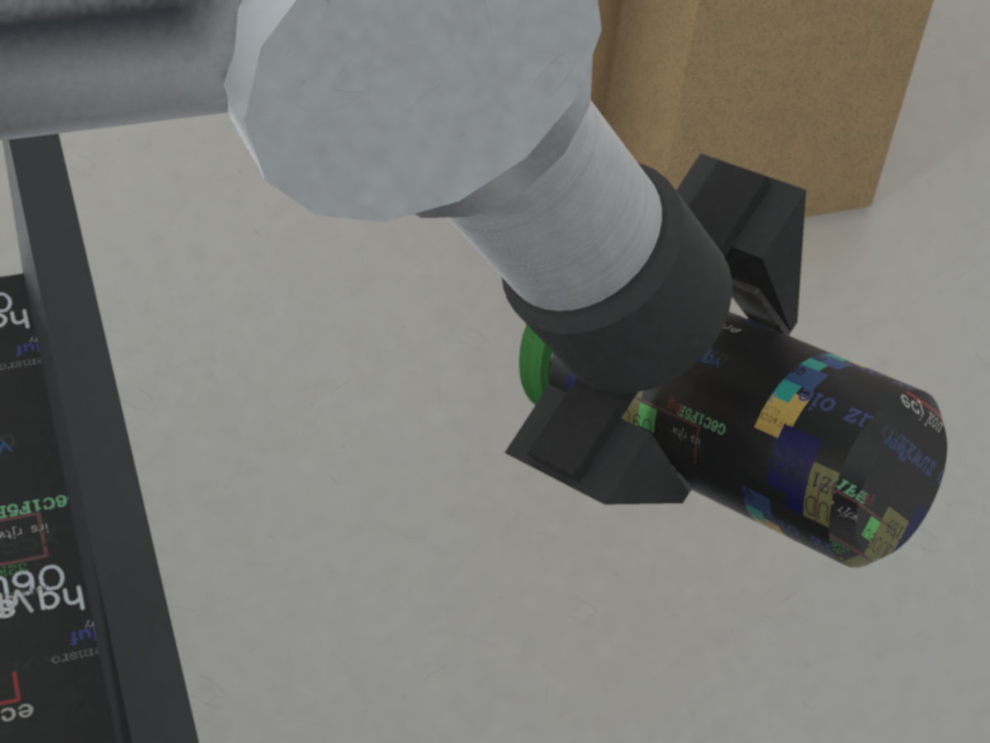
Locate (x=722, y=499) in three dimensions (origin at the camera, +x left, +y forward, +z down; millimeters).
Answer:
(-77, 651, 43)

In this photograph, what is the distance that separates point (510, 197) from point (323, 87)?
8.6 centimetres

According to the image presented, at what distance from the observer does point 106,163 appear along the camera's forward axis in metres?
2.145

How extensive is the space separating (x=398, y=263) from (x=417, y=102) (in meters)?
1.621

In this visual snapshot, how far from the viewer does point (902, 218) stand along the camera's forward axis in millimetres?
2182

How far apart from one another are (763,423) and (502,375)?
1.354 m

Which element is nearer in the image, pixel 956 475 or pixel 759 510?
pixel 759 510

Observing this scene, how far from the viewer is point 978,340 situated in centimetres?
206.3

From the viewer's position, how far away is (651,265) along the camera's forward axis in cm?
57.0

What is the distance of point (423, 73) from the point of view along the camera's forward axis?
1.479ft

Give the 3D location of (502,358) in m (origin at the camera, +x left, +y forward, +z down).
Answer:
(-0.007, 1.994, -0.013)

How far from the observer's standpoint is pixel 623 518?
6.123 feet

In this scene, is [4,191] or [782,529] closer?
[782,529]

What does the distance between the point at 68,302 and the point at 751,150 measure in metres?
1.422

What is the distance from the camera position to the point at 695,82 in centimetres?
195.6

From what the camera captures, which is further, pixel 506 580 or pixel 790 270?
pixel 506 580

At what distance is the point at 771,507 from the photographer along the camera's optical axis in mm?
630
